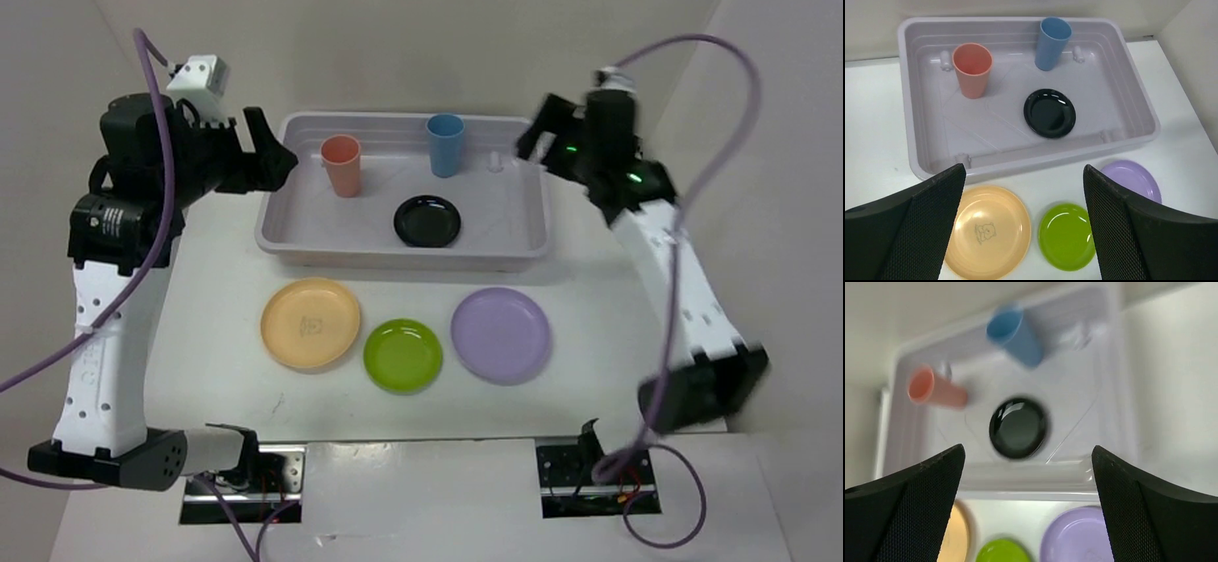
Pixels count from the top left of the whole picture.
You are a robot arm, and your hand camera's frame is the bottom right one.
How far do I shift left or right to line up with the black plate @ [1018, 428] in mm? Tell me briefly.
38 mm to the left, approximately.
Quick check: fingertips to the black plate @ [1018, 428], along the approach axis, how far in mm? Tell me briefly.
Still 243 mm.
